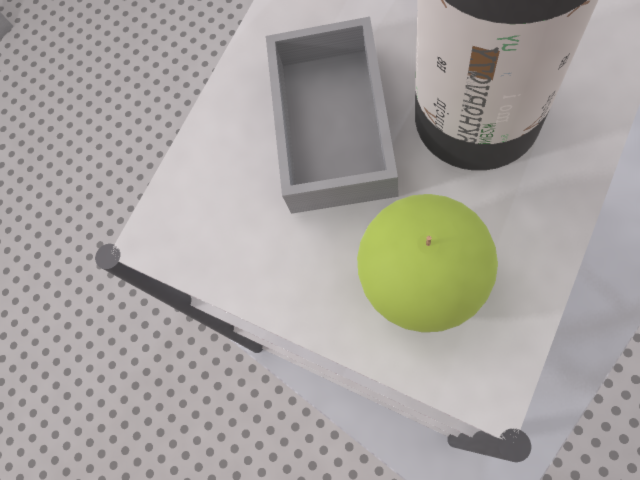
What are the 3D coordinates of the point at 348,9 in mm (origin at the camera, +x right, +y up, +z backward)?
(22, 179, -465)

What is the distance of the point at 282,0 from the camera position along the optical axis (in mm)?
477

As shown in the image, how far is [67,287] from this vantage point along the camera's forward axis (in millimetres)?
1833

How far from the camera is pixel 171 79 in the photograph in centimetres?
201.9

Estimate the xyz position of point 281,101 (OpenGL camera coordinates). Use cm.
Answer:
(-2.6, 9.5, -41.1)

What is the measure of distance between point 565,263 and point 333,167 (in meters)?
0.166

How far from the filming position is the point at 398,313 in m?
0.333

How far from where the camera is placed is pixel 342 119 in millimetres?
433

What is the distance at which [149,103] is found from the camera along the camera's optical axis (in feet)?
6.565

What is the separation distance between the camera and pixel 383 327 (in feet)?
1.266

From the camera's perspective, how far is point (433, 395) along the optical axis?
1.210 ft

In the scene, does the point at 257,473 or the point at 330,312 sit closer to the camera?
the point at 330,312

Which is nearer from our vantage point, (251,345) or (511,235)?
(511,235)

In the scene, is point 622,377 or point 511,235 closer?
point 511,235

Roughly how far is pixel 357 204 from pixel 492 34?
0.166 metres

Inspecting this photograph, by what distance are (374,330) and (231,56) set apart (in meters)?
0.241

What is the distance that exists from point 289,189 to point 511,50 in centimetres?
16.3

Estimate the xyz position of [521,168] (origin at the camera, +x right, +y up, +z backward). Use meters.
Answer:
(0.137, 0.049, -0.406)

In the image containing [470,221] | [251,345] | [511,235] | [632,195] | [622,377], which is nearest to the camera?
[470,221]

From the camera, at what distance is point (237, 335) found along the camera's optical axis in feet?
2.394

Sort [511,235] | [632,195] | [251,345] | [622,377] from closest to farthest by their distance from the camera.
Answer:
[511,235]
[251,345]
[632,195]
[622,377]

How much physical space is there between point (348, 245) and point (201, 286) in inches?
4.12

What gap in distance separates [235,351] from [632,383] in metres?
1.056
